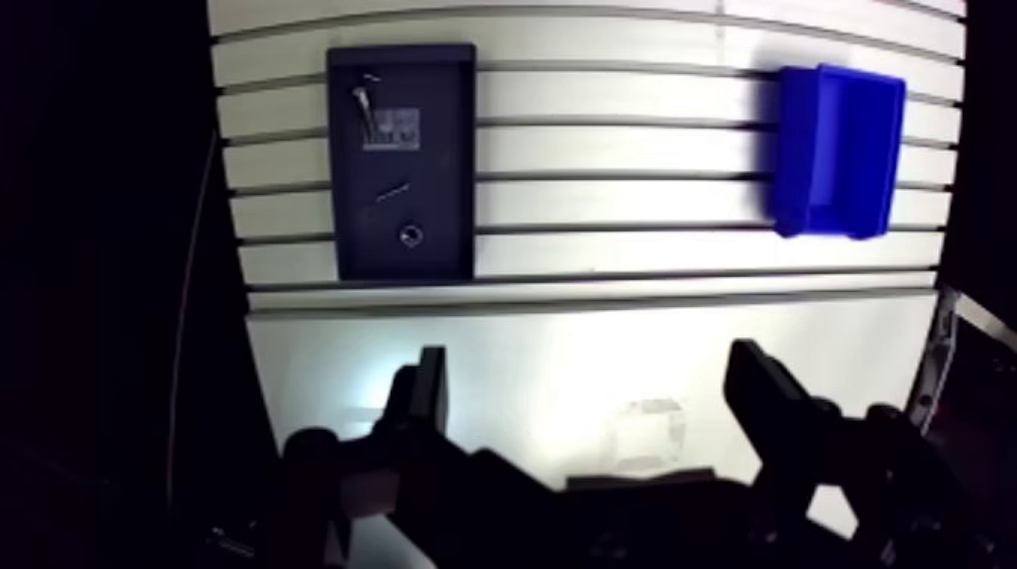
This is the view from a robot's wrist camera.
> What is the depth value of the bolt, in cm?
Roughly 47.7 cm
> what is distance between the blue bin at (x=837, y=129) and the worktop at (x=606, y=326)
Report lengths in cm.
Roughly 31.7 cm
> how wide is the dark tray, more than 5 cm? (yes/no)
Yes
> distance the dark tray at (x=445, y=168) and the bolt at (x=366, y=111)
Report lengths in cm.
Roughly 8.7 cm
